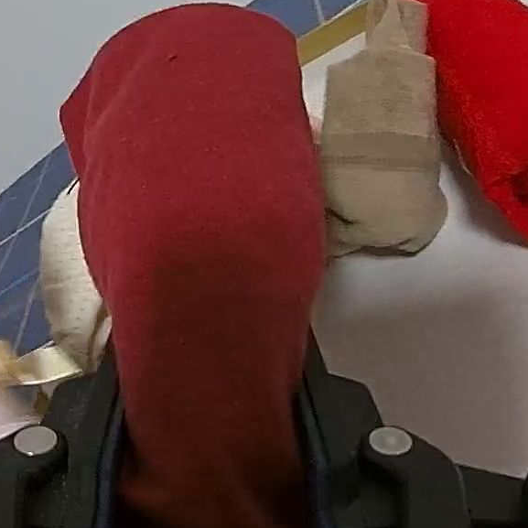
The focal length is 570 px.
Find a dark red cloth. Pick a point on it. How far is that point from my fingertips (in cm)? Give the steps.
Where the fingertips would meet: at (214, 337), depth ≈ 12.9 cm
Dark red cloth: at (209, 235), depth ≈ 8.7 cm
Forward = object depth − fingertip depth = 8.7 − 12.9 = -4.2 cm
Right of the fingertips ≈ -0.1 cm
Down from the fingertips ≈ -2.8 cm
Total distance = √(forward² + right² + down²) = √((-4.2)² + (-0.1)² + (-2.8)²) = 5.0 cm
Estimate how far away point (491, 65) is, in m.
0.15
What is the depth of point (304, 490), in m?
0.08
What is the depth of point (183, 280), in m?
0.09
